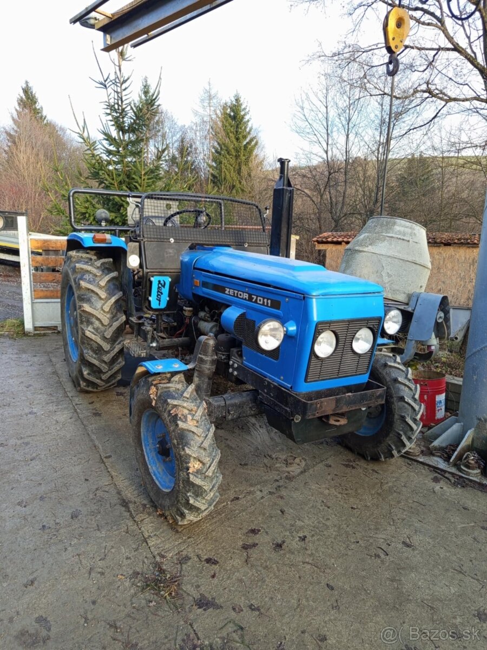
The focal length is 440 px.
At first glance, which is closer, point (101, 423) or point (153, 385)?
point (153, 385)

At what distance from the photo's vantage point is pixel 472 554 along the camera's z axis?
94.1 inches

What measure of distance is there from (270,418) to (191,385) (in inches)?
21.6

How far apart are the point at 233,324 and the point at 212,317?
59 cm

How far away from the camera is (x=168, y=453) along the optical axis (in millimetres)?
2625

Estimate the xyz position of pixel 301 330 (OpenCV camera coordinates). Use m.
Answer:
(0.31, 0.03, 2.37)

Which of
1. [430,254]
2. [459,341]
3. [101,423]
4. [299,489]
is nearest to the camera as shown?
[299,489]

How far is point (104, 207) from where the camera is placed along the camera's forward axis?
9.19 meters

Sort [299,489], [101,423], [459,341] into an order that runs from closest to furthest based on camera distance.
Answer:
[299,489] → [101,423] → [459,341]

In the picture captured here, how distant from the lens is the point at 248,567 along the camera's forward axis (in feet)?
7.27

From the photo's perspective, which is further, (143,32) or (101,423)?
(101,423)

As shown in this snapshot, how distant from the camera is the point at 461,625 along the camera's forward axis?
1.94 metres

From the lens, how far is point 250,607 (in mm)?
1979

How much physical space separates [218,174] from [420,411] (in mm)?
20968

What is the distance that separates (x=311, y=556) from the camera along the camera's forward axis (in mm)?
2316

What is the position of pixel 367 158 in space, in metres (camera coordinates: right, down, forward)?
(5.02, -6.70, 17.61)

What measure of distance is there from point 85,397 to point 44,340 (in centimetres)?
235

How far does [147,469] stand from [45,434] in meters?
1.28

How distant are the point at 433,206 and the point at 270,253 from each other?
41.7ft

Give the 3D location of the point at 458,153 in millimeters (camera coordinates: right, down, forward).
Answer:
(6325, -5036, 12820)

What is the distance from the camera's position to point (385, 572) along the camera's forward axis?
223 cm

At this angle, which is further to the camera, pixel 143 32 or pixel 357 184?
pixel 357 184

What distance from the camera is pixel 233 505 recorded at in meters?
2.71
